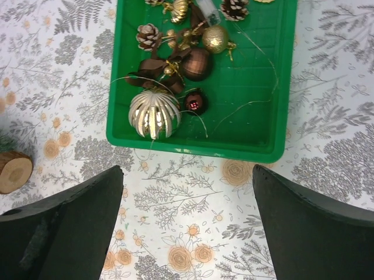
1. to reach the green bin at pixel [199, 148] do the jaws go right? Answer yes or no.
yes
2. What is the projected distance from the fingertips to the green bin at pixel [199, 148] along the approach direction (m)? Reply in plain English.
In the gripper's forward direction, the gap from the tips to the green bin at pixel [199, 148] measures 0.10 m.
